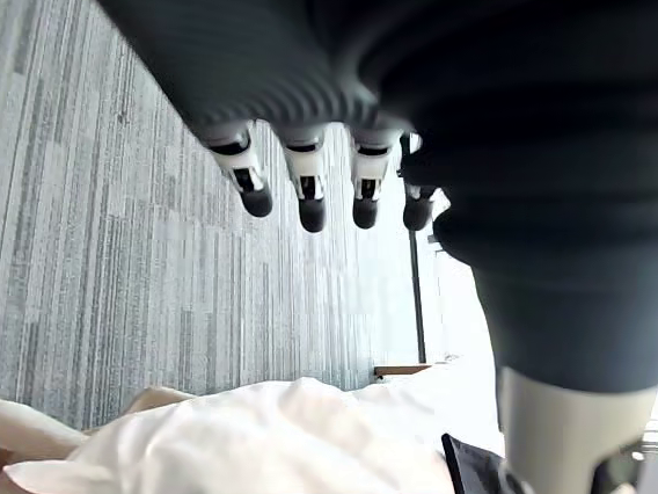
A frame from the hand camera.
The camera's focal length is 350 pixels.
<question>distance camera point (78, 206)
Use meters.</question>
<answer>0.676 meters</answer>
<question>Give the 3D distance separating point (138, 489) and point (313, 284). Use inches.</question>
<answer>39.2 inches</answer>
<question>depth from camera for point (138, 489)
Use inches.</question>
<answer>10.3 inches</answer>
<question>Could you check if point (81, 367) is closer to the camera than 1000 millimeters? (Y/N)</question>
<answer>Y</answer>
